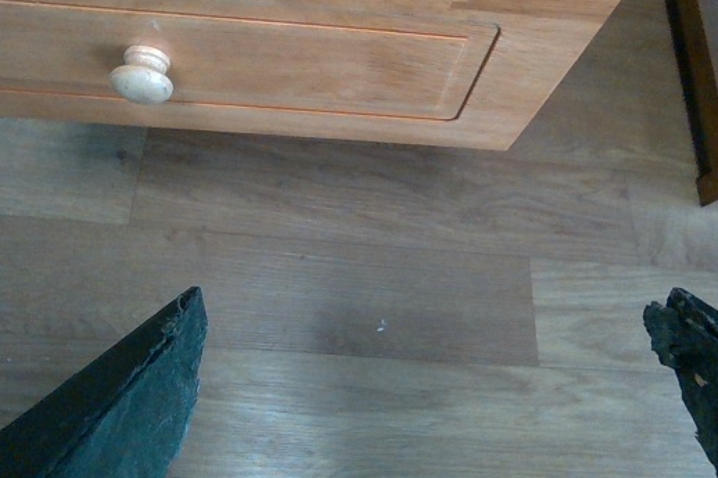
How far off is the round wooden knob from the hand's fingertips in mm?
174 millimetres.
